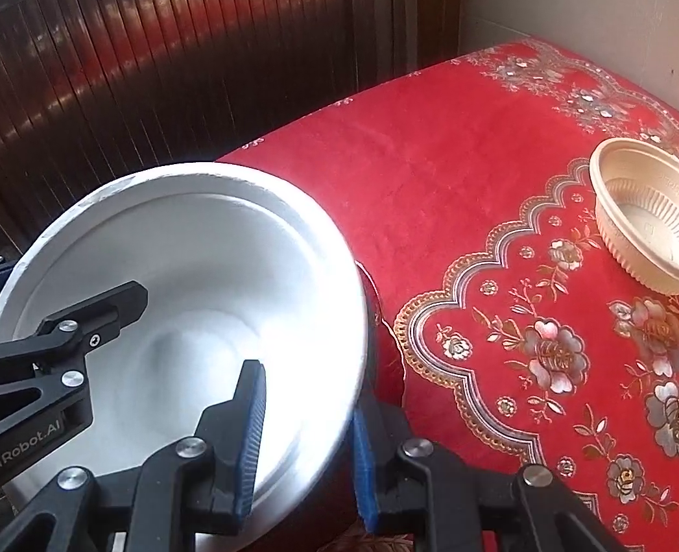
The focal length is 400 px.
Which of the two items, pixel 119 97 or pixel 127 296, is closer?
pixel 127 296

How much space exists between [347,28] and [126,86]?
36.7 cm

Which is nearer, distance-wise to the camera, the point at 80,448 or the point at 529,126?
the point at 80,448

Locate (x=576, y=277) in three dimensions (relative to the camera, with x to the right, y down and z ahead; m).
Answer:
(0.162, 0.002, 0.238)

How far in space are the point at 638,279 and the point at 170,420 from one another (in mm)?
300

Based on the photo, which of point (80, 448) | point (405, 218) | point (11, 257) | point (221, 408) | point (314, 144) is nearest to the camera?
point (221, 408)

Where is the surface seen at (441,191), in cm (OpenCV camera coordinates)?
(7.8, -6.4, 29.2)

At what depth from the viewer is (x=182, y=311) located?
0.173 meters

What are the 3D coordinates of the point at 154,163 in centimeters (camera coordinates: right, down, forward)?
(-26.2, -16.1, 51.0)

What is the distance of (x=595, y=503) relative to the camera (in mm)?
152

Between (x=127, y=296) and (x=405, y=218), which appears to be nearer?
(x=127, y=296)

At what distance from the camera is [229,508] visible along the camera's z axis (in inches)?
2.56

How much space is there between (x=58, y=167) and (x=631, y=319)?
2.021ft

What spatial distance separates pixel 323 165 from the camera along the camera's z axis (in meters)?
0.316

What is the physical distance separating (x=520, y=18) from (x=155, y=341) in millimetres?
730

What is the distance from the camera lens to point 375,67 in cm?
66.2

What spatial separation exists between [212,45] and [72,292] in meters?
0.445

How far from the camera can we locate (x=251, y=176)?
0.150 meters

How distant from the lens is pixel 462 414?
0.626 feet

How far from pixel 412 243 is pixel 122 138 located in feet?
1.378

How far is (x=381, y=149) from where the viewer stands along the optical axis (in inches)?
12.86

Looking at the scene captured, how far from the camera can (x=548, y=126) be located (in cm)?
35.0

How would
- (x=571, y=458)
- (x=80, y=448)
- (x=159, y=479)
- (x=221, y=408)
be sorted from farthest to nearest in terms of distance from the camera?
(x=571, y=458), (x=80, y=448), (x=221, y=408), (x=159, y=479)
